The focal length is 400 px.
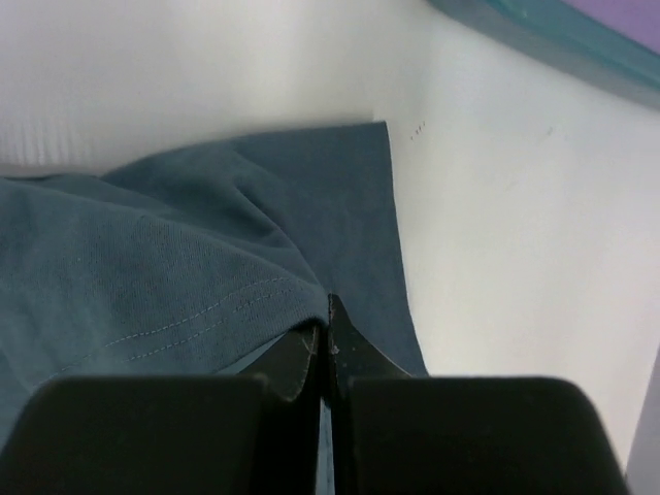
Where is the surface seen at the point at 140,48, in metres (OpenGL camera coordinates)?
(-0.094, 0.100, -0.201)

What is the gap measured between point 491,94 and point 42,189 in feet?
0.861

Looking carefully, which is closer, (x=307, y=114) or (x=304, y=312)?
(x=304, y=312)

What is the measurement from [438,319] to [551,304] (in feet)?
0.353

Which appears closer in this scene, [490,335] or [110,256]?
[110,256]

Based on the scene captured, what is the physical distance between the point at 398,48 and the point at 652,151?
0.244m

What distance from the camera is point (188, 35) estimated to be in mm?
206

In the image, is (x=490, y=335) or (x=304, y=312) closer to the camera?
(x=304, y=312)

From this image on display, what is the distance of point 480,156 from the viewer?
27.5 cm

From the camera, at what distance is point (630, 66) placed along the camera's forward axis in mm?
221

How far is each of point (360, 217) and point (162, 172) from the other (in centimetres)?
11.3

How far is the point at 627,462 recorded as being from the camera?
0.413m

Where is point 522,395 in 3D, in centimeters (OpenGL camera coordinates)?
(1.6, -1.2, -3.3)

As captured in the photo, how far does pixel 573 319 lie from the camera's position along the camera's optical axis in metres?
0.341

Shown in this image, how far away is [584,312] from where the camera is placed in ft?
1.127

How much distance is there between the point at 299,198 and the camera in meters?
0.221

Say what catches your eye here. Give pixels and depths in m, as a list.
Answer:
- fabric [156, 279]: 0.162 m

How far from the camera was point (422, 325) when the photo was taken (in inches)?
11.46
